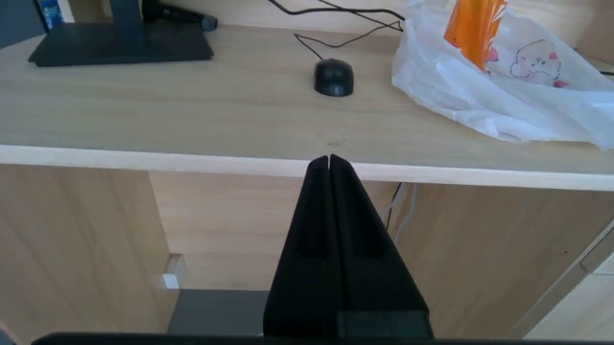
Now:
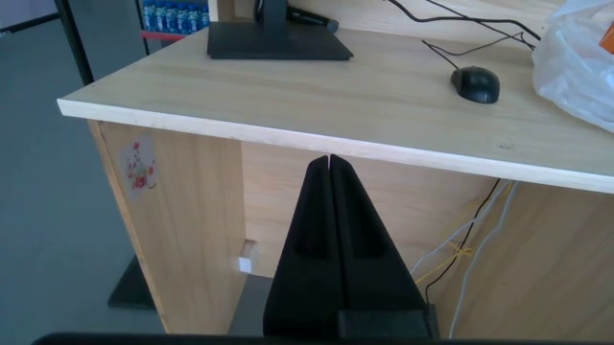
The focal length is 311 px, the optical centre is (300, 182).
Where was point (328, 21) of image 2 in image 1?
[203, 18]
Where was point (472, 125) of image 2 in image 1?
[307, 121]
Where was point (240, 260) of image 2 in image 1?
[164, 276]
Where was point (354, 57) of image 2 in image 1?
[215, 56]
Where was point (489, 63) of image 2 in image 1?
[362, 54]
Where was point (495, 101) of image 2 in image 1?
[350, 93]
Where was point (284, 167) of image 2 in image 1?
[194, 174]
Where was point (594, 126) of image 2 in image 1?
[437, 112]
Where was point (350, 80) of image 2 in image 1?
[197, 82]
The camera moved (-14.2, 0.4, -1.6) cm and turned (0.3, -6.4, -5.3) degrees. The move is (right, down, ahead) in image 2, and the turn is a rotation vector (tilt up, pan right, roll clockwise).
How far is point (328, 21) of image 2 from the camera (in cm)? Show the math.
Match in image 1: (203, 18)
Lens distortion: small
Corrected for the turn = (203, 18) rotated by (-0.3, 6.4, 5.3) degrees = (255, 18)
Parallax in x = 255 - 328 = -73 px
Pixels from centre = 255 - 300 = -45 px
Depth = (focal length * move right - pixels from centre * move ahead) / parallax = (311 * (-14.2) - (-45) * (-1.6)) / (-73) = (-4416.2 - 72) / (-73) = -4488.2 / (-73) = 61.5 cm
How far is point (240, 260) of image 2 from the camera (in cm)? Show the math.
Match in image 1: (164, 276)
Lens distortion: small
Corrected for the turn = (164, 276) rotated by (-0.3, 6.4, 5.3) degrees = (196, 263)
Parallax in x = 196 - 240 = -44 px
Pixels from centre = 196 - 300 = -104 px
Depth = (focal length * move right - pixels from centre * move ahead) / parallax = (311 * (-14.2) - (-104) * (-1.6)) / (-44) = (-4416.2 - 166.4) / (-44) = -4582.6 / (-44) = 104.2 cm
